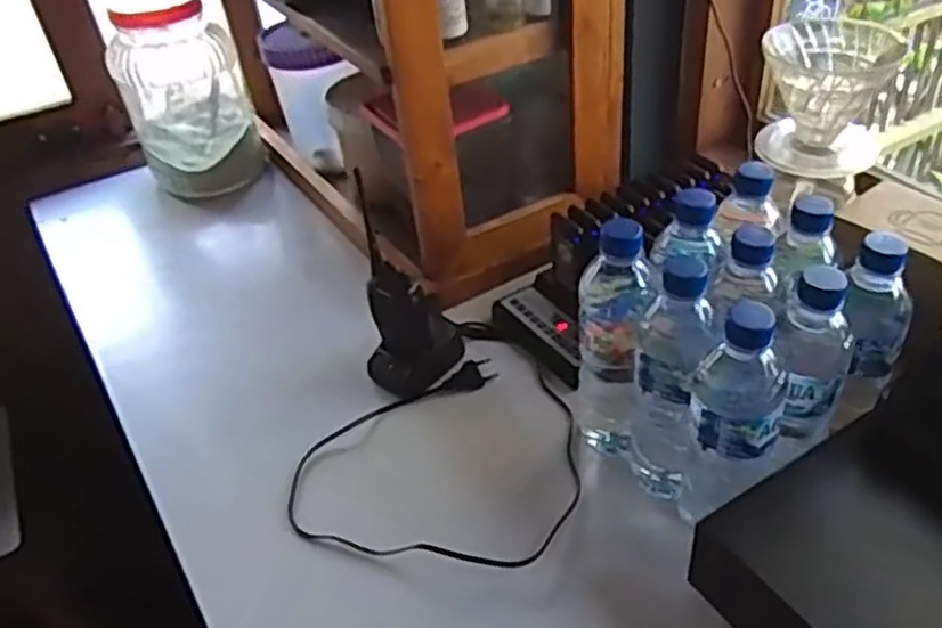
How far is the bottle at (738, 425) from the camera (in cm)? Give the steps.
Opposite edges: (744, 299), (722, 505)
Real size ~ 15.2 cm
Apparent size = sqrt((744 - 722)**2 + (505 - 299)**2) = 207 px
Focal length ~ 810 px
Depth = focal length * real size / apparent size = 810 * 15.2 / 207 = 59.5 cm
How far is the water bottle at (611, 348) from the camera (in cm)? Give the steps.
Opposite edges: (631, 218), (590, 445)
Real size ~ 19.0 cm
Apparent size = sqrt((631 - 590)**2 + (445 - 218)**2) = 231 px
Depth = focal length * real size / apparent size = 810 * 19.0 / 231 = 66.6 cm
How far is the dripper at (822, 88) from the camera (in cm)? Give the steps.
Opposite edges: (830, 18), (830, 180)
Real size ~ 13.7 cm
Apparent size = 180 - 18 = 162 px
Depth = focal length * real size / apparent size = 810 * 13.7 / 162 = 68.5 cm
